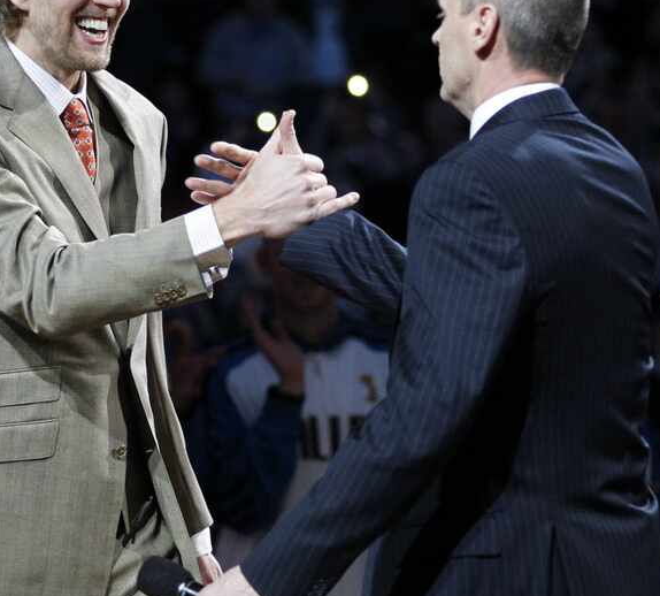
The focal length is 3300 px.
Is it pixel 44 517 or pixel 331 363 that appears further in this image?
pixel 331 363

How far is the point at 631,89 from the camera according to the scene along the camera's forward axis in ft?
56.7

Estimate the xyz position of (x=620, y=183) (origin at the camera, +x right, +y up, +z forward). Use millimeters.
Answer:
(469, 185, 5340)

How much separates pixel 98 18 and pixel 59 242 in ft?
2.36

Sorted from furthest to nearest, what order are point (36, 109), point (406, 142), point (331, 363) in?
point (406, 142)
point (331, 363)
point (36, 109)

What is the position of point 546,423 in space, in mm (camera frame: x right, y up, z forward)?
(336, -195, 5121)

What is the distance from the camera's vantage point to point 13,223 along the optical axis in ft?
18.6

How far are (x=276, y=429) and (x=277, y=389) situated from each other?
121 mm

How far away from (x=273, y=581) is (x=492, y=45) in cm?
98

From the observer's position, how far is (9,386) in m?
5.81

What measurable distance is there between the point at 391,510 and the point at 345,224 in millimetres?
1023

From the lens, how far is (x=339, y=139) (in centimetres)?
1554

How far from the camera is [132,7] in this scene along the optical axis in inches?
659

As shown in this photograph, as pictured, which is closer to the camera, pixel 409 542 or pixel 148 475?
pixel 409 542

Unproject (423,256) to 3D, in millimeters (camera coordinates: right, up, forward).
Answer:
(144, 64, 5069)

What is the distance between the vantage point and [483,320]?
4.93 m

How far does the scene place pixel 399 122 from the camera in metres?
16.8

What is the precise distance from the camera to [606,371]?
5.17 metres

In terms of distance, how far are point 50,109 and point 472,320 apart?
145 centimetres

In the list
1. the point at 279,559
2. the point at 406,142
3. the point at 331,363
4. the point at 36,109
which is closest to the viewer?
the point at 279,559

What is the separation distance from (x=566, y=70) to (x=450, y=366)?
32.5 inches

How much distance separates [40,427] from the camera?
19.2ft

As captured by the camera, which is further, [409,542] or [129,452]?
[129,452]
